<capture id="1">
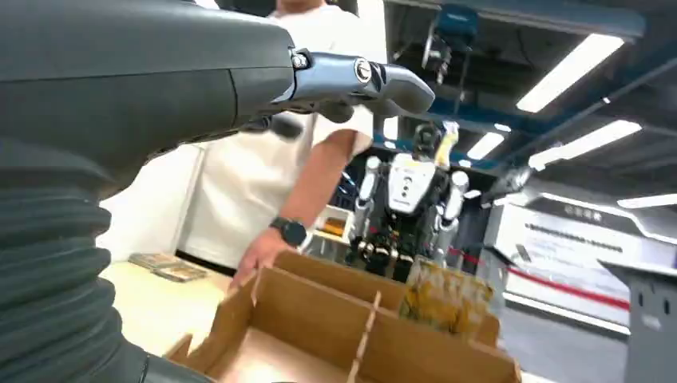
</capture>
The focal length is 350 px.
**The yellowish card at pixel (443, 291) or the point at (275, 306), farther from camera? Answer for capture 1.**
The point at (275, 306).

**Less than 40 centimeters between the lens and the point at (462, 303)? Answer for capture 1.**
Yes.

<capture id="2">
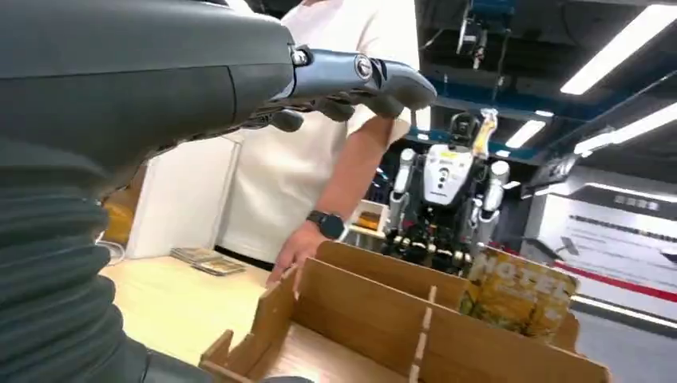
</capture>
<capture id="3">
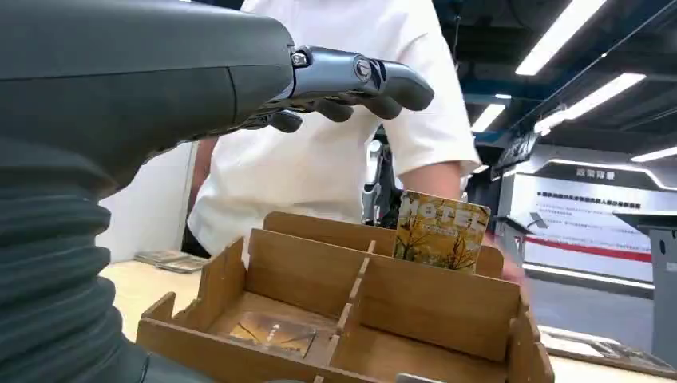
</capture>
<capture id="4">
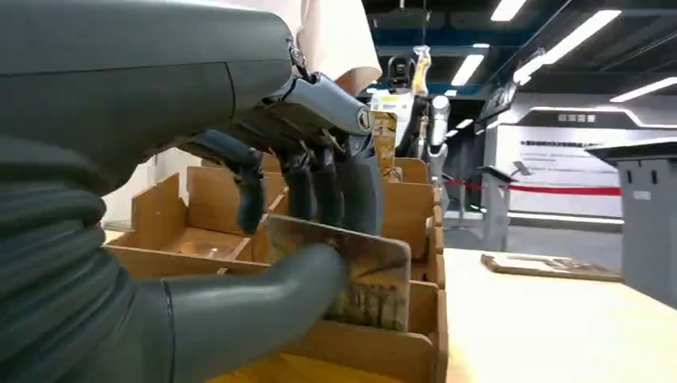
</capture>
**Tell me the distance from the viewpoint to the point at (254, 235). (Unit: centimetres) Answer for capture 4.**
About 18.9 centimeters.

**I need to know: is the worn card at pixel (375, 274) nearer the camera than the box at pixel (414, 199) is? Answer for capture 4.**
Yes.

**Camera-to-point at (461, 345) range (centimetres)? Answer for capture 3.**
About 22.2 centimeters.

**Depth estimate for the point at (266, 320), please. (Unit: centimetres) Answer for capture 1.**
About 28.3 centimeters.

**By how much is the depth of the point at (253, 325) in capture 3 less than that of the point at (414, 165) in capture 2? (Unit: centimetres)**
206.2 centimeters.

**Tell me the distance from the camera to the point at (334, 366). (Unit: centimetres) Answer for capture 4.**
About 12.8 centimeters.

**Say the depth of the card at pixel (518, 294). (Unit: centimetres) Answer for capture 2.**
About 20.2 centimeters.

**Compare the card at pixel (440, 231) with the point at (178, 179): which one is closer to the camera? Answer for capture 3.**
The card at pixel (440, 231).

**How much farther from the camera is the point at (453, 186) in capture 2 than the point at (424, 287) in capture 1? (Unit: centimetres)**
183.0 centimeters.

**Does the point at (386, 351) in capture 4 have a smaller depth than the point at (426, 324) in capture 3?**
Yes.

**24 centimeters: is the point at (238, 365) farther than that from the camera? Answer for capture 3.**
No.

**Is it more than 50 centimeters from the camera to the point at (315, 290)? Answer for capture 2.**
No.

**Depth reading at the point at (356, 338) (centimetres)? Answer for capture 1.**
About 25.7 centimeters.

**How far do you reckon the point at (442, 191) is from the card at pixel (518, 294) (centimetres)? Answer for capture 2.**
About 196.4 centimeters.

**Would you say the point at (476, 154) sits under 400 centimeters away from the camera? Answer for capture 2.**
Yes.

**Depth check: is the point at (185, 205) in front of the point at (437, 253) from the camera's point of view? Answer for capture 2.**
Yes.

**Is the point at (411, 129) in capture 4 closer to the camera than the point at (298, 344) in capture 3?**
No.

